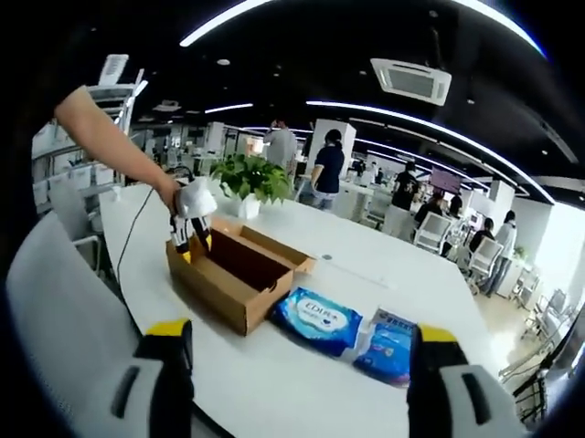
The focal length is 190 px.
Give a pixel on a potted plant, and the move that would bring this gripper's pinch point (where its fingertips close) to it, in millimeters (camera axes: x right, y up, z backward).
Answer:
(251, 178), offset (-221, 299, -654)

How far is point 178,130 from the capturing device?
4.618m

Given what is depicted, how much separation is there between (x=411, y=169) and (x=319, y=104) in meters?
2.782

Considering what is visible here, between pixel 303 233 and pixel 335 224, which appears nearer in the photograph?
pixel 303 233

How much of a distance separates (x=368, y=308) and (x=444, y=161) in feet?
21.935

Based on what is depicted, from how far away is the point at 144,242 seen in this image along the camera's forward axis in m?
0.503

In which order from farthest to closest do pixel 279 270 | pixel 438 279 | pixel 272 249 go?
pixel 438 279 → pixel 272 249 → pixel 279 270

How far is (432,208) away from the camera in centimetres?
231.9

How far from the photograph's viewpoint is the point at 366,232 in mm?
1065

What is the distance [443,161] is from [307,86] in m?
4.837

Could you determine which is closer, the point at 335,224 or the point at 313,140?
the point at 335,224

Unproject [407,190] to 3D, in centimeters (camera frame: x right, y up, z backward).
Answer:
(157.9, 67.0, -250.0)

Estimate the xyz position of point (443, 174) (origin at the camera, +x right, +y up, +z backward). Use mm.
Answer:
(2445, 1039, -2515)

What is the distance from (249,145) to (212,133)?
1344 millimetres

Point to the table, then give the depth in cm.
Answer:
[384, 265], 71.8 cm

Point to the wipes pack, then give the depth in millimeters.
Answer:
(318, 319), 355 millimeters

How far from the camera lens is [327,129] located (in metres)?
5.276

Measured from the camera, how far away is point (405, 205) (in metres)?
2.594

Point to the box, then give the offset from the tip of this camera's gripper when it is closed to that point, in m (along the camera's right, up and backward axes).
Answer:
[239,274], offset (-0.173, -0.048, -0.358)

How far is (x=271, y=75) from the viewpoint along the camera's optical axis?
2.680m

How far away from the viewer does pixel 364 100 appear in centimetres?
316.2
